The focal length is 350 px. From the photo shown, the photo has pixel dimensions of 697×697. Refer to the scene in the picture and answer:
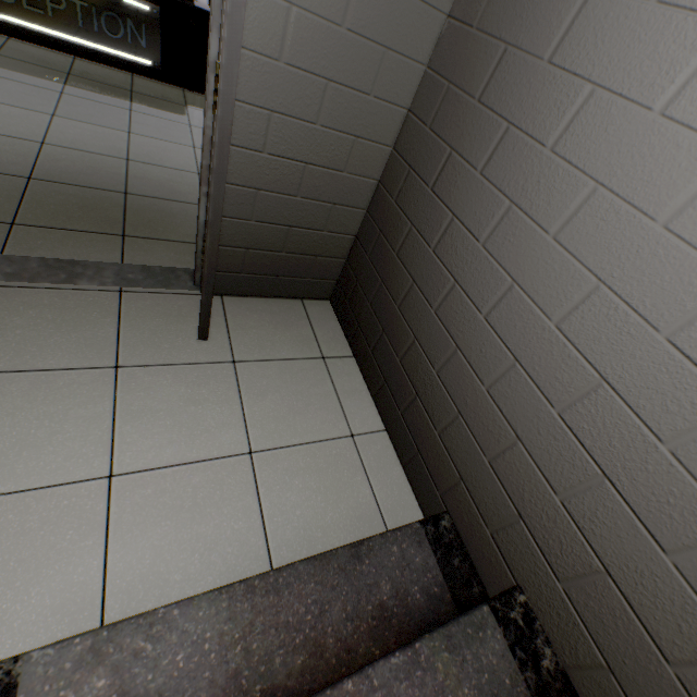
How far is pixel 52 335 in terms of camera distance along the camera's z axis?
5.03ft

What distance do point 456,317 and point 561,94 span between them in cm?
74

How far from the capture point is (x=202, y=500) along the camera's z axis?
1313mm

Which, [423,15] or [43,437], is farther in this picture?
[423,15]

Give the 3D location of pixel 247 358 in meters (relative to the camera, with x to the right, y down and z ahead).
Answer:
(-0.53, 0.05, 1.82)

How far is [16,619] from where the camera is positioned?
96 centimetres

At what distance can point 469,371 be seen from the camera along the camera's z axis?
4.35ft

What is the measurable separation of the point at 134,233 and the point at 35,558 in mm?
1770

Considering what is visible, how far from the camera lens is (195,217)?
8.14ft

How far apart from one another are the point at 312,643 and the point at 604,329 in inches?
47.3

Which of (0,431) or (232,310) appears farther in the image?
(232,310)

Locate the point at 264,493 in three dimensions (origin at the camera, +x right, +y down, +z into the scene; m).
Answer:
(-0.34, 0.59, 1.41)

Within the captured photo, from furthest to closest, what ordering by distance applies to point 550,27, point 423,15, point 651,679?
1. point 423,15
2. point 550,27
3. point 651,679

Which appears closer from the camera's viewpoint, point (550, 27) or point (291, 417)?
point (550, 27)

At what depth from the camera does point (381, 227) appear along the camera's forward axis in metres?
1.82

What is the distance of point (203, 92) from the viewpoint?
409 cm

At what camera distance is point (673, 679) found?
82 centimetres

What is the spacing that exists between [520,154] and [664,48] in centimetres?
37

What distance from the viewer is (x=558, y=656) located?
106cm

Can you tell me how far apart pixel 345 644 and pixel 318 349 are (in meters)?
1.35

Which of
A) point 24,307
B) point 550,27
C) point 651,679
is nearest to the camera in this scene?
point 651,679

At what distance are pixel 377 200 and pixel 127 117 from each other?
9.16 ft

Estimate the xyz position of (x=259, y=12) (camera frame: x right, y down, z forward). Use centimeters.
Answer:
(-30, -115, 119)
